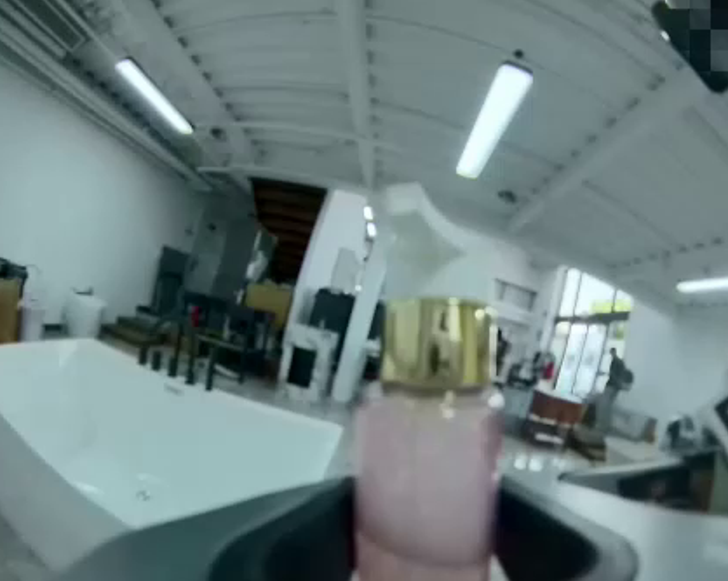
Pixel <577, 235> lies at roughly 280.2 centimeters from the camera.
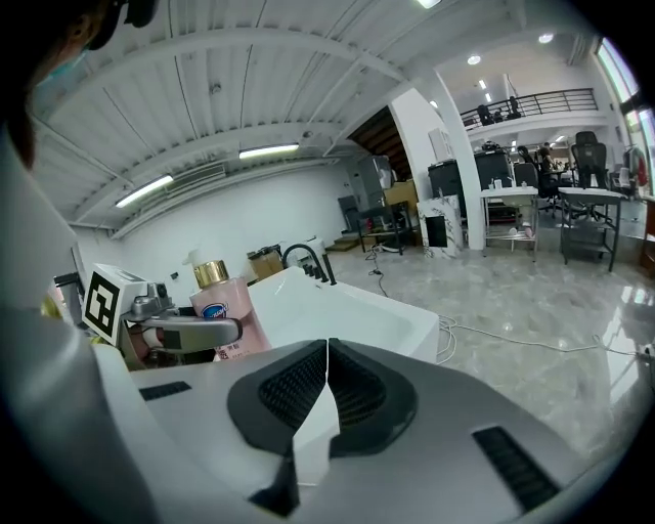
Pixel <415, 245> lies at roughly 263.1 centimeters from the camera.
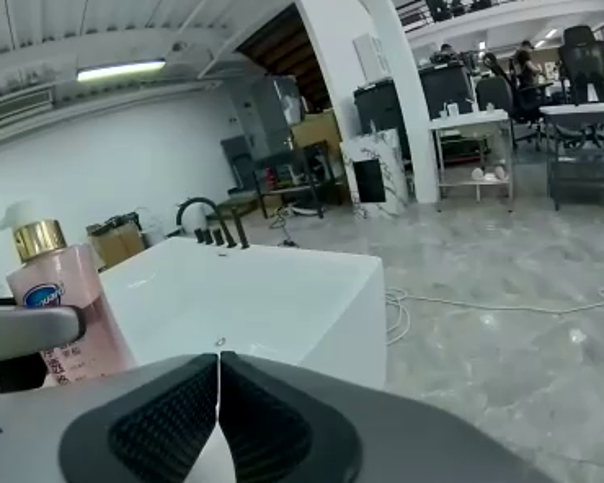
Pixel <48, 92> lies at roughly 163.5 centimeters from the camera.
